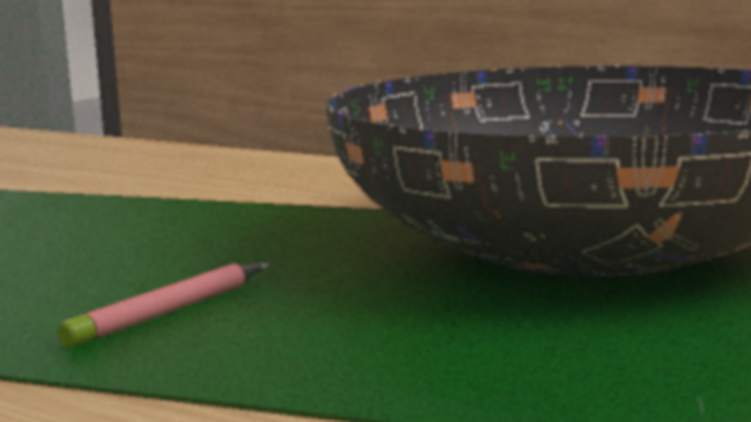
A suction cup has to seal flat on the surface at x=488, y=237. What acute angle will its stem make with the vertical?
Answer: 39°.
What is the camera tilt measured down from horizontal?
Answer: 13°.
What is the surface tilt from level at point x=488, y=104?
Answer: 74°.
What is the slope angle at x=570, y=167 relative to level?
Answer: 81°.
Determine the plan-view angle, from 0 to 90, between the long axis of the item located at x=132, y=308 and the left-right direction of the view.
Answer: 54°.
